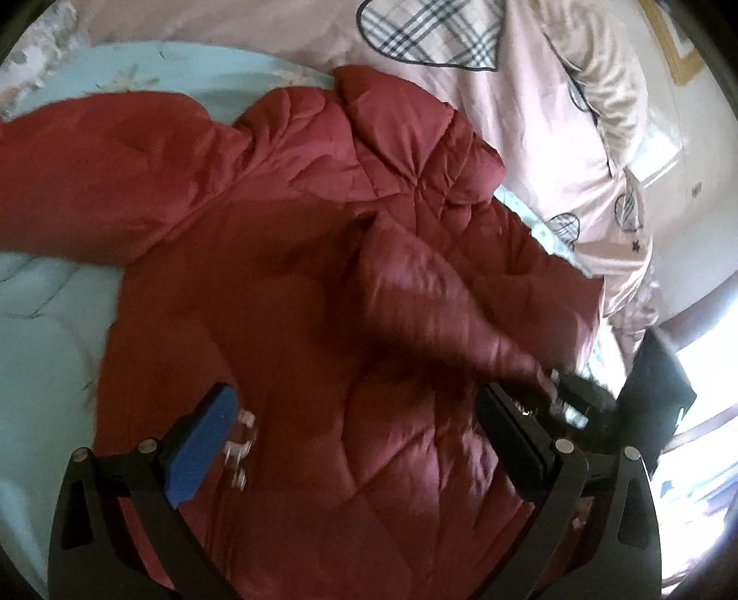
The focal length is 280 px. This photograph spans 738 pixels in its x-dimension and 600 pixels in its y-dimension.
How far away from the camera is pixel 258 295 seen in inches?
6.15

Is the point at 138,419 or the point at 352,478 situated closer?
the point at 138,419

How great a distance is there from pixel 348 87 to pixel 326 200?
5.75 inches

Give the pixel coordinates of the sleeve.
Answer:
(429, 305)

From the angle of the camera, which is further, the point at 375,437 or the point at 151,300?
the point at 375,437

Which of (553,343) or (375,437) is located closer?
(375,437)

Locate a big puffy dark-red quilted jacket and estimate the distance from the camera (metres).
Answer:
(286, 296), 0.165 metres

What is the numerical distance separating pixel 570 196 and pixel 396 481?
658mm

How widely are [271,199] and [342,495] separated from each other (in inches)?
7.35

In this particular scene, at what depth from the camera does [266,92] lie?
22.9cm

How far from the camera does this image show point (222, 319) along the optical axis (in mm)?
143

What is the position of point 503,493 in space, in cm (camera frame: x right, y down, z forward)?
(13.8, 17.9, 19.5)

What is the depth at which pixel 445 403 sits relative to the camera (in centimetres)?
21.3

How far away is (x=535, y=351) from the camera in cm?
20.5

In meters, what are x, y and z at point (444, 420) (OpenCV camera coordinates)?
(0.072, 0.095, 0.207)

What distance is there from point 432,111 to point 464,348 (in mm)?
262

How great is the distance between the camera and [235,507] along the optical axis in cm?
10.9

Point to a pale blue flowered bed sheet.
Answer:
(42, 333)

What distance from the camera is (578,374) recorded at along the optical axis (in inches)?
7.72

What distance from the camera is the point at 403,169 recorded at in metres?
0.28
